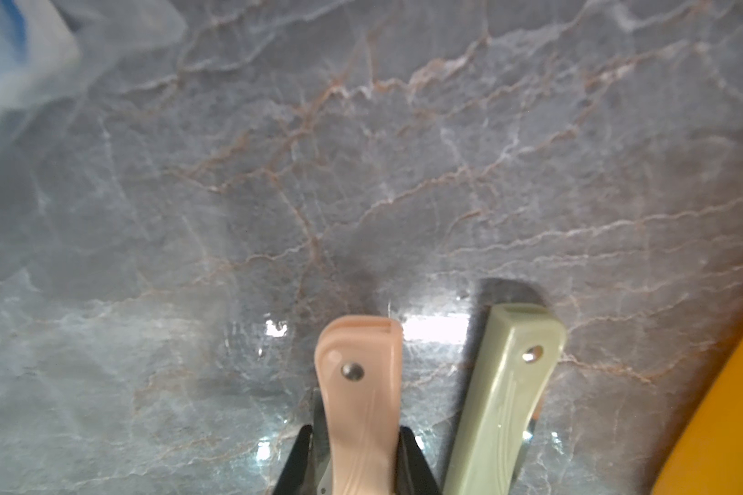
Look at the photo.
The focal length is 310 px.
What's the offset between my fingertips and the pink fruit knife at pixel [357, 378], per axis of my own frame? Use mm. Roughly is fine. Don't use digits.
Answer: Zero millimetres to the right, then thirty-three millimetres up, then seven millimetres back
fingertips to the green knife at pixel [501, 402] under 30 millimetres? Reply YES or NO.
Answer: NO
